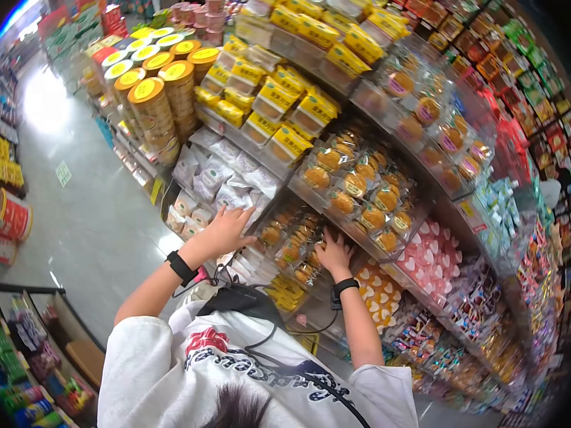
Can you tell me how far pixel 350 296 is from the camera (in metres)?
0.46

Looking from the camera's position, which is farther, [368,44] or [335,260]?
[335,260]

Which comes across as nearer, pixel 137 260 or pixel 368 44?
pixel 368 44

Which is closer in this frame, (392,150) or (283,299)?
(392,150)

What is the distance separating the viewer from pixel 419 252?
0.52 m

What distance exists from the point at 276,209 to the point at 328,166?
0.24 meters

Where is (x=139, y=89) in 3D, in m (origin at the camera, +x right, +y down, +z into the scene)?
(-0.305, -0.266, 0.332)

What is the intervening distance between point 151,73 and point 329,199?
543mm

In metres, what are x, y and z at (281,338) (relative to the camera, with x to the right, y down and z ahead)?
(-0.007, 0.249, 0.389)

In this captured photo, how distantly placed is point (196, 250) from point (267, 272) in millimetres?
476

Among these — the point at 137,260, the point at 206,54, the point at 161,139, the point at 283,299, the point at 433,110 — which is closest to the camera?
the point at 433,110

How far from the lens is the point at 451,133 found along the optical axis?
0.948 feet

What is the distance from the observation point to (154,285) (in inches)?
11.69

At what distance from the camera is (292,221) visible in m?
0.65

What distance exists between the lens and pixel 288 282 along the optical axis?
827 millimetres

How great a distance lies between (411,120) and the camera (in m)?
0.32

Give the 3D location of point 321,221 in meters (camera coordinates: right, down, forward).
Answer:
(0.112, 0.024, 0.668)

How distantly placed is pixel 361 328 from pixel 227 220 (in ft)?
1.18

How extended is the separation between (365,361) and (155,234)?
4.329ft

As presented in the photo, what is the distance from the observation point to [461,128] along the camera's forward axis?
0.31 metres

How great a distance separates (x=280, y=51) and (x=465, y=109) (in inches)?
22.57

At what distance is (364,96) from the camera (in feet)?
1.12

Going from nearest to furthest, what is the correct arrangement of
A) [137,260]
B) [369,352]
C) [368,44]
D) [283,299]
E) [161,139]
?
1. [368,44]
2. [369,352]
3. [161,139]
4. [283,299]
5. [137,260]
